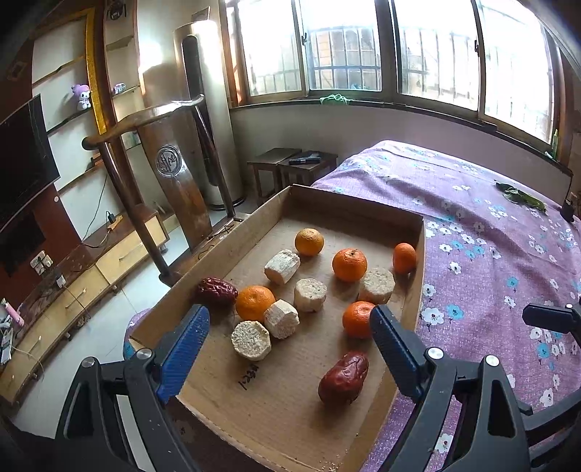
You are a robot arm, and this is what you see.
The distance separating the spot at (x=285, y=176) and the box at (x=276, y=203) is roughly 1208 millimetres.
The straight-line distance between the spot at (x=119, y=141) and the spot at (x=218, y=375) is 1863 millimetres.
The z-distance from the camera to the box at (x=276, y=203) is 314 millimetres.
Of the spot at (x=429, y=94) and the spot at (x=202, y=265), the more distant from the viewpoint is the spot at (x=429, y=94).
